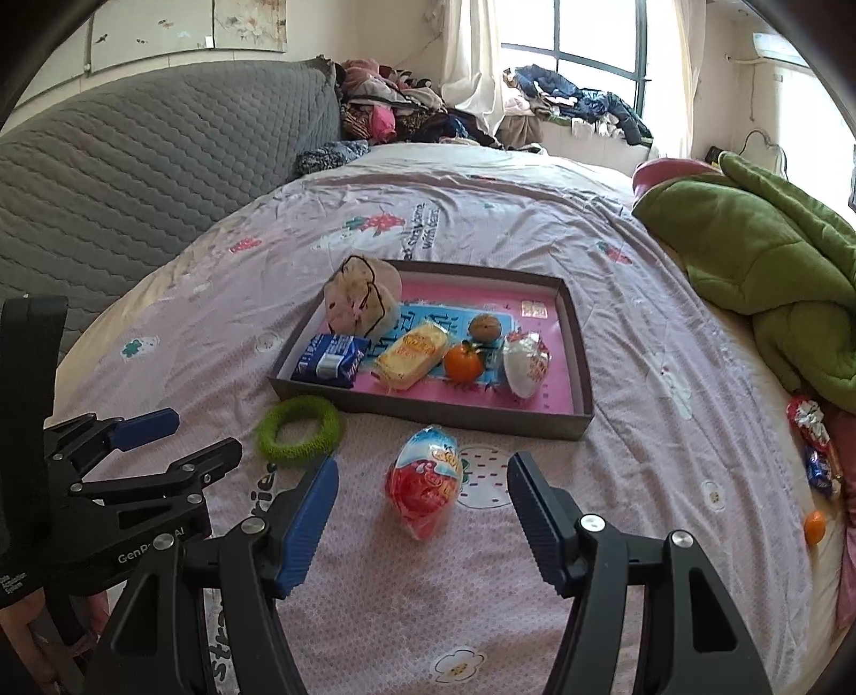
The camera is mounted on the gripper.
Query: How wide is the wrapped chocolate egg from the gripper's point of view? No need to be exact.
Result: Approx. 46 mm
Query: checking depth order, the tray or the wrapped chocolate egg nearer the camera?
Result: The wrapped chocolate egg
